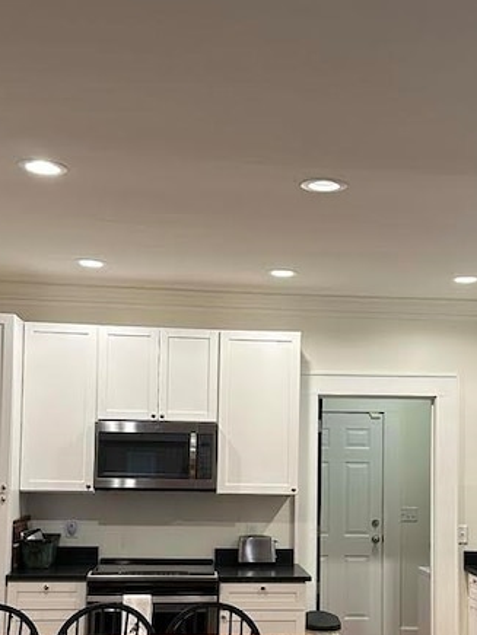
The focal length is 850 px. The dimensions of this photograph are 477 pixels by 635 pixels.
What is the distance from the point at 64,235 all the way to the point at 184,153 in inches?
54.8

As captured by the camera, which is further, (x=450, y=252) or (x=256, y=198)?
(x=450, y=252)

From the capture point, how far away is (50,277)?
5.50 metres

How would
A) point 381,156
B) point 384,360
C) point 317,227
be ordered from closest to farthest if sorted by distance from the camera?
point 381,156 < point 317,227 < point 384,360

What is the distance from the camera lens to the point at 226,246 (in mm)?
4576

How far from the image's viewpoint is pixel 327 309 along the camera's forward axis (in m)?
5.81

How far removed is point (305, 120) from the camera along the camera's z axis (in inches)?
114

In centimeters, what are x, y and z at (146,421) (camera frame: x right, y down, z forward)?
(-57, 65, 527)

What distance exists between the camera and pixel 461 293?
565 centimetres

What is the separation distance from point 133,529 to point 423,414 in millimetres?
2875

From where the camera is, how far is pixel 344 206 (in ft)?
12.5

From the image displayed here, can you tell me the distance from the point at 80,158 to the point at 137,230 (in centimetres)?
102

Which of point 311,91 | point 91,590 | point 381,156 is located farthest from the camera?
point 91,590

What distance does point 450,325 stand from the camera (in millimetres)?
5878

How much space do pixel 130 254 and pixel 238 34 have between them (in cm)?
254

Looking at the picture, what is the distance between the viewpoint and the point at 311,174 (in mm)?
3401

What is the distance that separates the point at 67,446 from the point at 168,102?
296 cm

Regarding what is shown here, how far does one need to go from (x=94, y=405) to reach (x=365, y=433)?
281cm

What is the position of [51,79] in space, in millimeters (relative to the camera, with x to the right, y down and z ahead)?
(-552, -699, 2668)

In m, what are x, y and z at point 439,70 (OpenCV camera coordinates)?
(0.58, -0.70, 2.50)

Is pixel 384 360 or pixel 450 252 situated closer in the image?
pixel 450 252

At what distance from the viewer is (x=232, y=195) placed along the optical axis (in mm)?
3709

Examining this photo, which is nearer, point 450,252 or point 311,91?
point 311,91
